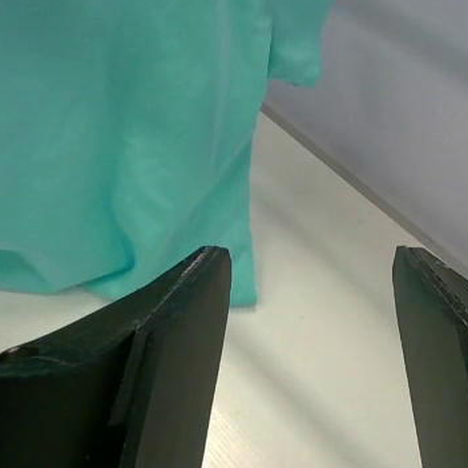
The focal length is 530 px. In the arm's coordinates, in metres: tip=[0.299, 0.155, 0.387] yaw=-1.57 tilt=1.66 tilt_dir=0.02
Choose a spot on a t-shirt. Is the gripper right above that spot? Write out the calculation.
T-shirt: pixel (142, 73)
Where the gripper would land: below the picture
Gap right in the picture ≈ -0.114 m
Gap up in the picture ≈ 0.311 m
Picture right, in the arm's axes = (cos(yaw), sin(yaw)) = (cos(-1.57), sin(-1.57)) = (0.001, -1.000)
Picture up, in the arm's axes = (-sin(yaw), cos(yaw)) = (1.000, 0.001)
Move = gap right × picture right + gap up × picture up = -0.114 × (0.001, -1.000) + 0.311 × (1.000, 0.001) = (0.311, 0.114) m
Target = tip + move = (0.299, 0.155) + (0.311, 0.114) = (0.610, 0.269) m
Length of the move = √(0.311² + 0.114²) = 0.331 m
Lined up (within 0.02 m)? 0.331 ≥ 0.02, so no
